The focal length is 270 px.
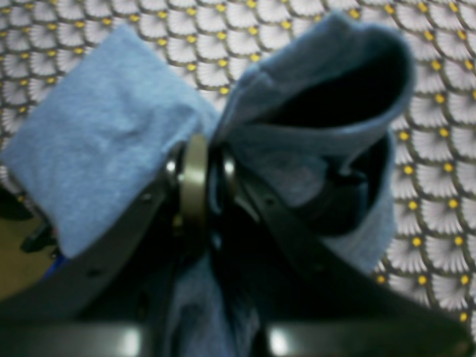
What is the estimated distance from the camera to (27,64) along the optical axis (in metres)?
0.23

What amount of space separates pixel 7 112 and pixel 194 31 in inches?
7.42

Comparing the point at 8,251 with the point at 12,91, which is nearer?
the point at 12,91

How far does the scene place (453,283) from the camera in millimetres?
211

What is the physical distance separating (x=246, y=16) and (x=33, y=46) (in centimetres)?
19.8

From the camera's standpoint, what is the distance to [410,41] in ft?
0.76

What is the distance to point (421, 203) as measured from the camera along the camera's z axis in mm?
219

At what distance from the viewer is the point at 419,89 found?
0.23 meters

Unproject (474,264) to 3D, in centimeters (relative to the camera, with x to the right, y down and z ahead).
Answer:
(17.1, 6.2, 21.3)

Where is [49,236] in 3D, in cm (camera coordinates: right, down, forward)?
(-16.0, 4.9, 21.4)

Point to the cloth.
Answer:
(84, 139)

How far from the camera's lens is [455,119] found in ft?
0.74

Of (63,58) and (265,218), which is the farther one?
(63,58)

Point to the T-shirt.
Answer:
(105, 134)

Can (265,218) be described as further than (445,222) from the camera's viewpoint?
No

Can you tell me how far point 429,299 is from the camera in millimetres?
210

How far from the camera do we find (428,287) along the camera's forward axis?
0.21 m

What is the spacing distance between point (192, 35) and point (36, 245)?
0.22m
